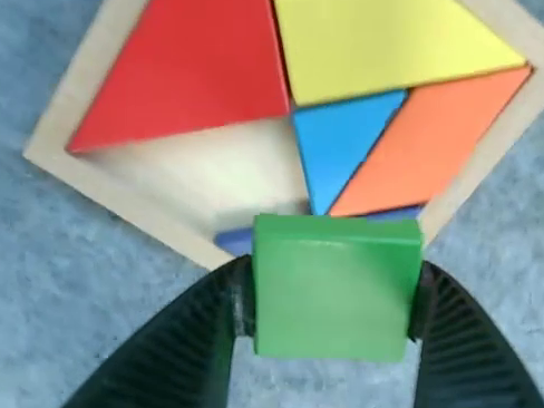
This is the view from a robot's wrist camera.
Tell me the distance from the viewpoint to pixel (468, 380). Answer in inches. Leave out the unit.
3
From this vantage point, how far off is the yellow triangle at (368, 12)? Answer in inches. Leave out the unit.
5
How far off is the red triangle at (200, 46) from whoever took this picture? Answer in inches. Leave out the unit.
6
